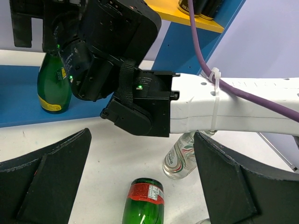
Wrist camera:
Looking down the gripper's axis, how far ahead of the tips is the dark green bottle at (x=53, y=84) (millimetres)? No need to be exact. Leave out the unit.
186

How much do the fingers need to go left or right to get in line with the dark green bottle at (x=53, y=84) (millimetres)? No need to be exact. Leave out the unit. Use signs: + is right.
-184

